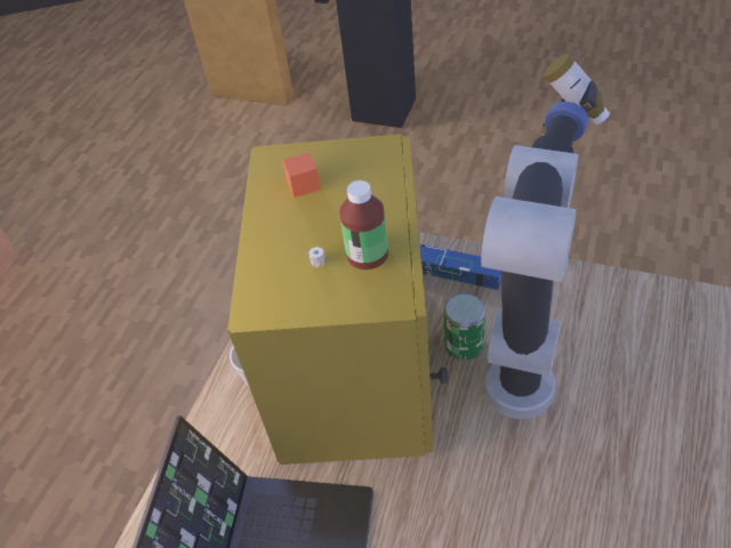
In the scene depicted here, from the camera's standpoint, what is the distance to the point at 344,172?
1197 mm

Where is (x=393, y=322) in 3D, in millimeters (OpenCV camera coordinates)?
(37, 64, 993)

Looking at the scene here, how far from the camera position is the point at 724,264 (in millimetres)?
2502

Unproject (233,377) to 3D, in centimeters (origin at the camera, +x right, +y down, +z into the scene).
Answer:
(-24.8, 19.4, 141.3)

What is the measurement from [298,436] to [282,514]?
0.13 m

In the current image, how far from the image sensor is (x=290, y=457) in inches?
49.78

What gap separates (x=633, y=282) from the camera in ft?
4.83

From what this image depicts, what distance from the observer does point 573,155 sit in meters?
1.17

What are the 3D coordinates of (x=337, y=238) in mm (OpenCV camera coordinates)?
(-41, -53, 1103)

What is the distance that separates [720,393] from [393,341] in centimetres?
64.4

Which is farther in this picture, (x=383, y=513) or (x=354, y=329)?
(x=383, y=513)

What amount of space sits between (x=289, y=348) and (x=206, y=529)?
33.3 cm

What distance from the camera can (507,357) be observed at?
1.20 m

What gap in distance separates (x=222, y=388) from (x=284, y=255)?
0.42m

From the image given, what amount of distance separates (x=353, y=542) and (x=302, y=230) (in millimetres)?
493

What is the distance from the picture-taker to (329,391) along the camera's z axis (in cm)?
111.4

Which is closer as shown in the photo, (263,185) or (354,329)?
(354,329)

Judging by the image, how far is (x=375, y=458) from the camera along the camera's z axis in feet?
4.18

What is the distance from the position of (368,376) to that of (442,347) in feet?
1.17

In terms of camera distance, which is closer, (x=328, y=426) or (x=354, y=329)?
(x=354, y=329)

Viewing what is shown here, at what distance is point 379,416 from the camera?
1.17 metres
